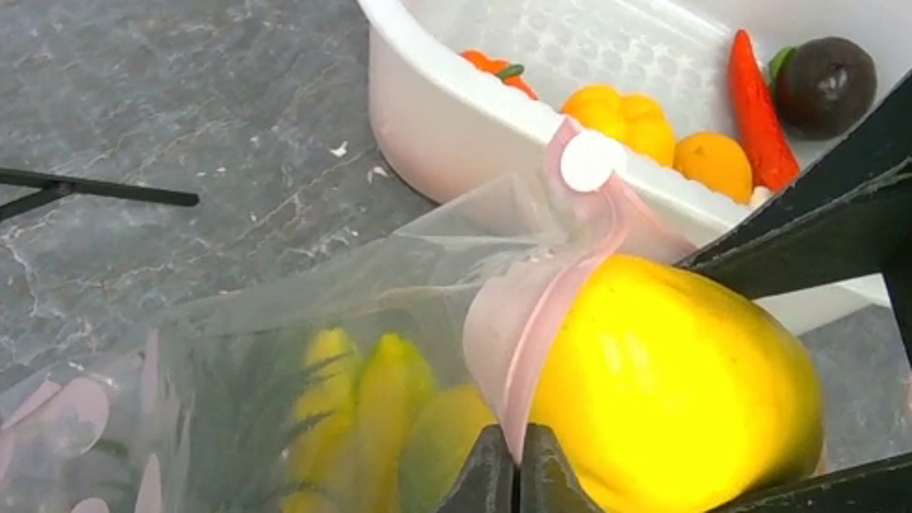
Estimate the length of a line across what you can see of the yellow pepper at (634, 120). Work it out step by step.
True size ≈ 5.7 cm
Edges: (576, 91), (674, 140)
Size in the image = √((674 - 576)² + (140 - 91)²) = 110 px
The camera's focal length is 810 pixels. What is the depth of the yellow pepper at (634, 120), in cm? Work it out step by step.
Distance from the camera = focal length · true size / size in the image = 810 · 5.7 / 110 = 42.0 cm
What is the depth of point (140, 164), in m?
0.419
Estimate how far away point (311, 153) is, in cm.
44.8
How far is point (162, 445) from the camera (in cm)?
36.9
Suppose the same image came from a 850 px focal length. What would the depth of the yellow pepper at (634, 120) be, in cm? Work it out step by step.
Distance from the camera = focal length · true size / size in the image = 850 · 5.7 / 110 = 44.0 cm
